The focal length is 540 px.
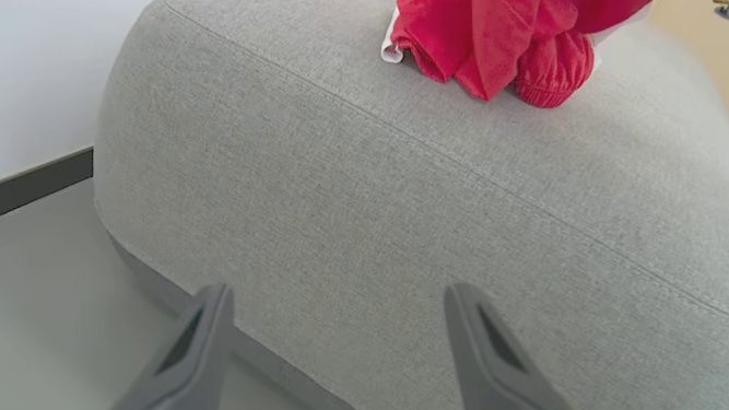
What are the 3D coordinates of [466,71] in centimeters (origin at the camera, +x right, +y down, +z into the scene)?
(6.9, -9.0, 36.8)

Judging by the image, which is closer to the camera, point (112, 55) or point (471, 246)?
point (471, 246)

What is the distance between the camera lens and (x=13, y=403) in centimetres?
45.6

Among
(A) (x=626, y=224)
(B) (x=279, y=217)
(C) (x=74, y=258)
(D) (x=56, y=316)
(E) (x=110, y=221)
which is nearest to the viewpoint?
(A) (x=626, y=224)

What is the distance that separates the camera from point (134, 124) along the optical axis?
42.3 cm

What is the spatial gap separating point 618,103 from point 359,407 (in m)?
0.321

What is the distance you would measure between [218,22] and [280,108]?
0.088 m

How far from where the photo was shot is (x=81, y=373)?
49.9cm

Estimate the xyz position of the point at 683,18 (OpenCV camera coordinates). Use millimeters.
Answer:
(960, -562, 1628)

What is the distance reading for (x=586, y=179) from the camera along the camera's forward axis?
34.1 centimetres

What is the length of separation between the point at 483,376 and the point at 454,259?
10.29 inches

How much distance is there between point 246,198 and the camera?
1.284ft

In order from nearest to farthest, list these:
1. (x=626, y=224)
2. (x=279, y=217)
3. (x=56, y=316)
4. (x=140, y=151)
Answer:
(x=626, y=224)
(x=279, y=217)
(x=140, y=151)
(x=56, y=316)

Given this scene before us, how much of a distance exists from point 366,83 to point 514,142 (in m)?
0.105

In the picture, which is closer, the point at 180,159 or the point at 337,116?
the point at 337,116

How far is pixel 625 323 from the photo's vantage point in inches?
12.35

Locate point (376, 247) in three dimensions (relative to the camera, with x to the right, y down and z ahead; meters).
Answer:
(0.009, 0.028, 0.357)

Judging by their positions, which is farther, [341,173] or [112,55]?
[112,55]

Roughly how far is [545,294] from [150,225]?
12.65 inches

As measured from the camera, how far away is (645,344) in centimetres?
31.2

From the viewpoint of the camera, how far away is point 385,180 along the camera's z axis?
349 mm

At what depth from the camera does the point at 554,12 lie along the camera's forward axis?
32.9 centimetres

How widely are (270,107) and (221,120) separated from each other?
1.60 inches
